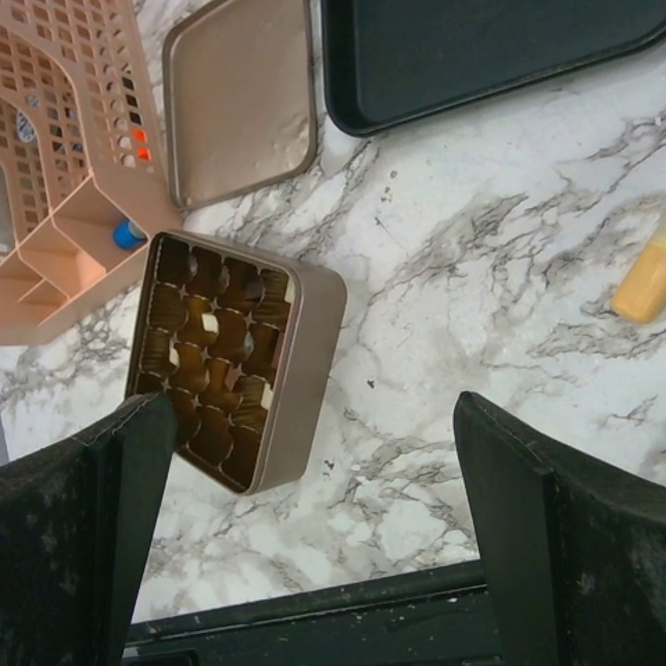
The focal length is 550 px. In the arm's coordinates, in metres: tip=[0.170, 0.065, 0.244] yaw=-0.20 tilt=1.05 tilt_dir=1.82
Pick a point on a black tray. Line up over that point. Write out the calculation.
Black tray: at (404, 58)
Where the gripper would land: (560, 373)
Gap right in the image ≈ -0.099 m
Gap up in the image ≈ 0.228 m
Image right, in the arm's axes = (cos(yaw), sin(yaw)) = (cos(-0.20), sin(-0.20)) = (0.980, -0.199)
Image up, in the arm's axes = (-sin(yaw), cos(yaw)) = (0.199, 0.980)
Move = gap right * image right + gap up * image up = -0.099 * (0.980, -0.199) + 0.228 * (0.199, 0.980) = (-0.052, 0.243) m
New position = tip + move = (0.170, 0.065) + (-0.052, 0.243) = (0.118, 0.308) m
Distance to move = sqrt((-0.052)^2 + 0.243^2) = 0.249 m
Lined up before the move (within 0.02 m)? 0.249 >= 0.02, so no
